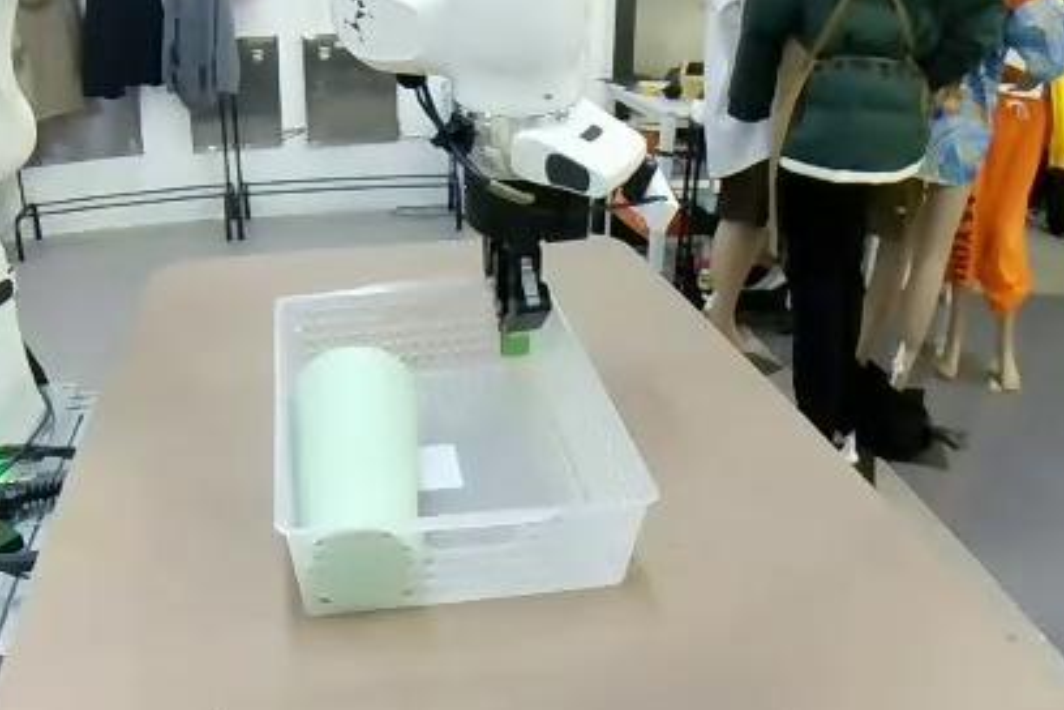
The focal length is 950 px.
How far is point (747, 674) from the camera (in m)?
0.500
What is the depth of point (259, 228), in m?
3.943
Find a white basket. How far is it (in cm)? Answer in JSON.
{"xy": [546, 512], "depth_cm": 50.7}
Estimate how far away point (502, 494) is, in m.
0.655
